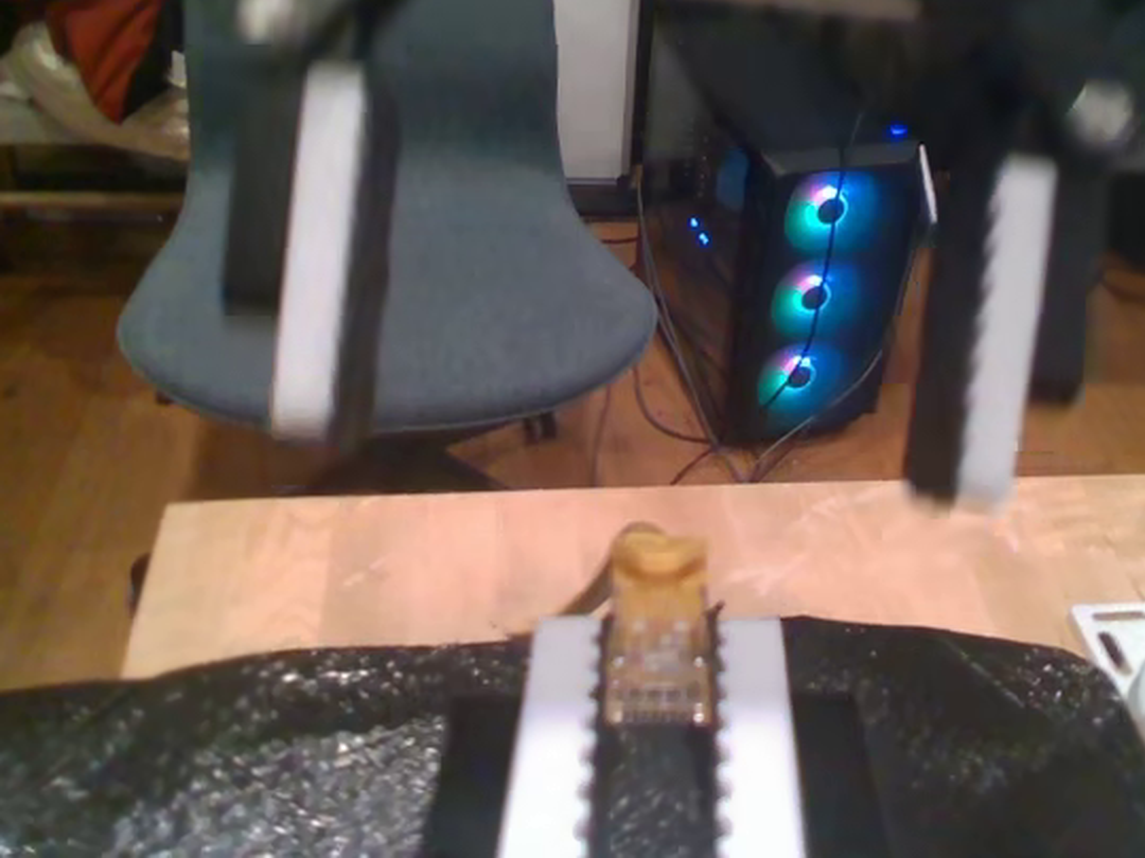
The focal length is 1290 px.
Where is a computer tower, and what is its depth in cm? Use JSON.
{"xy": [789, 200], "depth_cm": 155.7}
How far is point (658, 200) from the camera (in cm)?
201.6
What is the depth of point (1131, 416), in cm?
195.3
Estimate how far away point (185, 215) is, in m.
1.319
